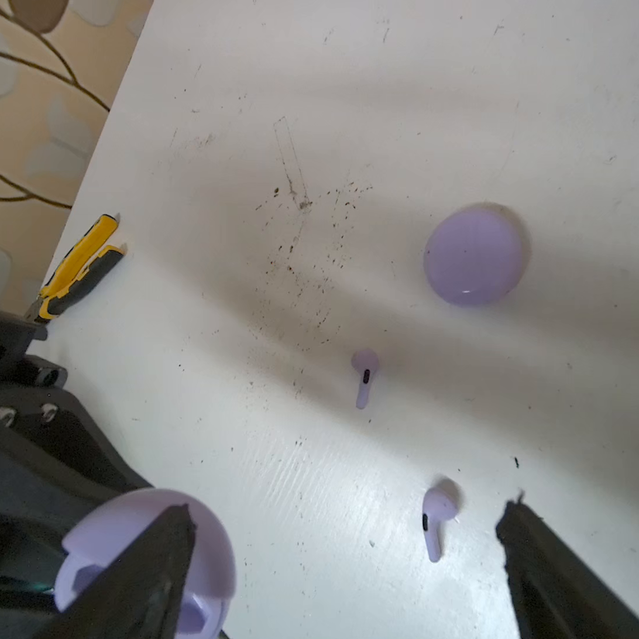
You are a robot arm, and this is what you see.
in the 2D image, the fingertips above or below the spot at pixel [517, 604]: above
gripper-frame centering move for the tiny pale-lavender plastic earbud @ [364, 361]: 1 cm to the right and 4 cm down
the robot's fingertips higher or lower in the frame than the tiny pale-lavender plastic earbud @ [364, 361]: lower
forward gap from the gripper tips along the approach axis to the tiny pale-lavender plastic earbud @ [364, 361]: 13 cm
